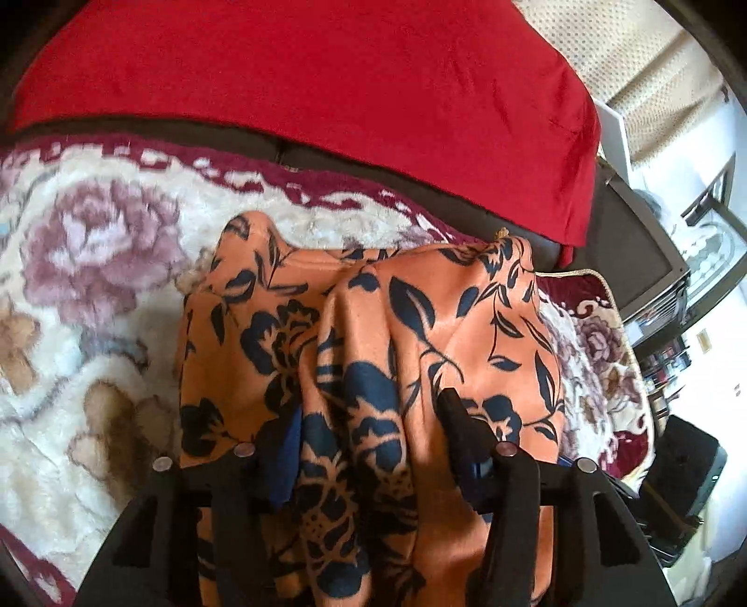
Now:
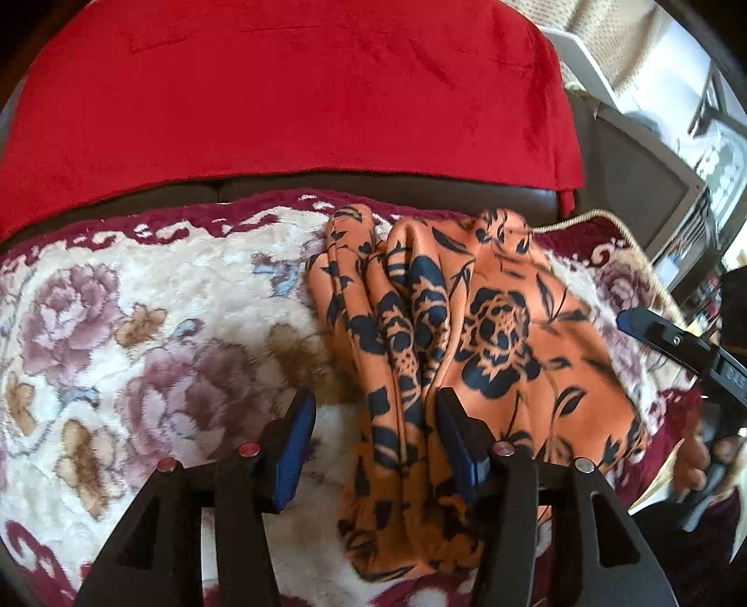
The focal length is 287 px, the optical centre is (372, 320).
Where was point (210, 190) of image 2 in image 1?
[273, 149]
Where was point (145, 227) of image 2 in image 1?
[208, 164]
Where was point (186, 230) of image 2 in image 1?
[259, 185]
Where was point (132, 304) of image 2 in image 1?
[198, 248]
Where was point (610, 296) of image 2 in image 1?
[586, 345]
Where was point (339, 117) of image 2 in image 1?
[417, 127]
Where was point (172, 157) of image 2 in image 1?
[247, 101]
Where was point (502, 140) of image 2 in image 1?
[535, 191]
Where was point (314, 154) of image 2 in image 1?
[387, 152]
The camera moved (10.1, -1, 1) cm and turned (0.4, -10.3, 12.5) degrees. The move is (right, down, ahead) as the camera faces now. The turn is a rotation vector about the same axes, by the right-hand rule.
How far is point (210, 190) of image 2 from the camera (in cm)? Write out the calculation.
Match in image 1: (273, 149)
Lens distortion: too large to triangulate
Depth ≈ 29.4 cm
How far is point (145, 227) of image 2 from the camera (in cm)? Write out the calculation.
Match in image 1: (208, 164)
Lens distortion: too large to triangulate
Depth ≈ 22.5 cm
